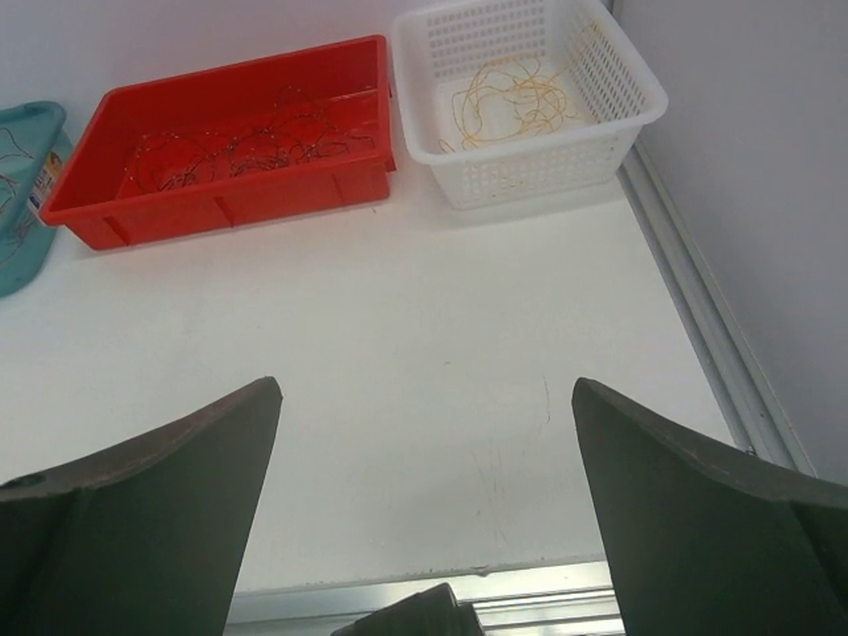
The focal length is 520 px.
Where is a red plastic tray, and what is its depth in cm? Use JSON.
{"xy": [284, 135], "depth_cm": 76.5}
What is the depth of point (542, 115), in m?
0.69
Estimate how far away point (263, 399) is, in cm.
12.9
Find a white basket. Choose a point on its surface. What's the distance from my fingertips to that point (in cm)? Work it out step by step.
Where the fingertips would meet: at (424, 381), depth ≈ 14.9 cm
White basket: at (443, 45), depth ≈ 74.7 cm
Forward = object depth − fingertip depth = 74.7 − 14.9 = 59.8 cm
Right of the fingertips ≈ 2.1 cm
Down from the fingertips ≈ -41.6 cm
Total distance = √(forward² + right² + down²) = √(59.8² + 2.1² + (-41.6)²) = 72.9 cm
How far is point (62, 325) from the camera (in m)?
0.61
